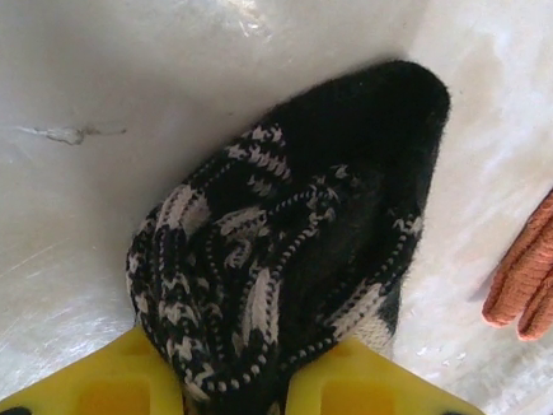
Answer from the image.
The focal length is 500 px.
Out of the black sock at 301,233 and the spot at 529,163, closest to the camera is the black sock at 301,233.
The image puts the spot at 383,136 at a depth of 0.094 meters.
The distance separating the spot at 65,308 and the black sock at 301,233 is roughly 0.053 meters.
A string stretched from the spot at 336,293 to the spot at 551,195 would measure 0.130 meters.
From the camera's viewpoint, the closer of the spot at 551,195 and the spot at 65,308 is the spot at 65,308.
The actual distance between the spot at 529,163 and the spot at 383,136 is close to 0.085 meters.
